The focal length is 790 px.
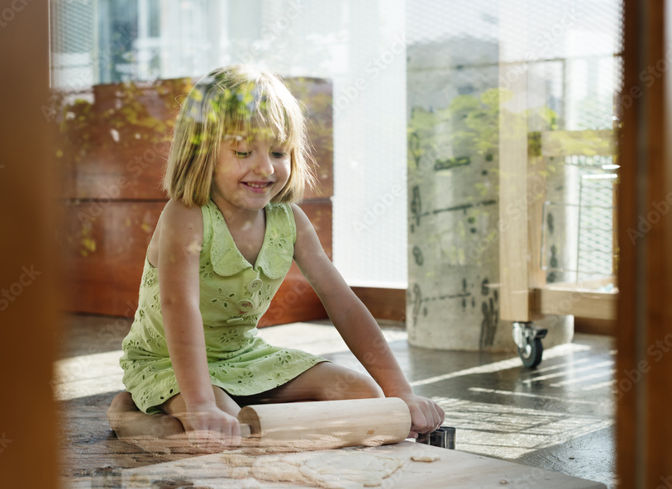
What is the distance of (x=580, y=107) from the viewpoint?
1.11m

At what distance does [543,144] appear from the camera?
1.26 metres

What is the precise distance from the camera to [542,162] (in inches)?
49.4

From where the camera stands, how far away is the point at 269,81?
3.64 ft

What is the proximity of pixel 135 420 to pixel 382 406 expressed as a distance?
0.34 meters

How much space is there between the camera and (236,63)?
3.73 ft

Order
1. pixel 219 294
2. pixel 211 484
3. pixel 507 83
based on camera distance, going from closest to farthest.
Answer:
pixel 211 484 < pixel 219 294 < pixel 507 83

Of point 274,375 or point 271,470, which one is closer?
point 271,470

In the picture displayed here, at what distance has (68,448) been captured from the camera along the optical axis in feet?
2.20

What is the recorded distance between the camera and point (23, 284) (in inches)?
22.0

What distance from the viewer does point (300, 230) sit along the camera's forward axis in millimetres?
1156

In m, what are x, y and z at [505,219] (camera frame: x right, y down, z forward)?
(0.29, -0.04, 1.36)

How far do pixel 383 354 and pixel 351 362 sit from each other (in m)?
0.06

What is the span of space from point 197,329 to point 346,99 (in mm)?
436

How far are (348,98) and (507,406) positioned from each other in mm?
530

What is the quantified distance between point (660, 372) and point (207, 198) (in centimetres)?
61

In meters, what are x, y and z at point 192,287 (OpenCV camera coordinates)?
(-0.19, 0.06, 1.04)

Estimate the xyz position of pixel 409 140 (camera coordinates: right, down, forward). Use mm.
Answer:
(122, -174, 1320)

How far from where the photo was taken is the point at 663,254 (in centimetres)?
68

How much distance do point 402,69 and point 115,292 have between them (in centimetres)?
68

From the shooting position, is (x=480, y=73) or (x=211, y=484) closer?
(x=211, y=484)

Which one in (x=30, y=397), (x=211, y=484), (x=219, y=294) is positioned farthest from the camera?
(x=219, y=294)
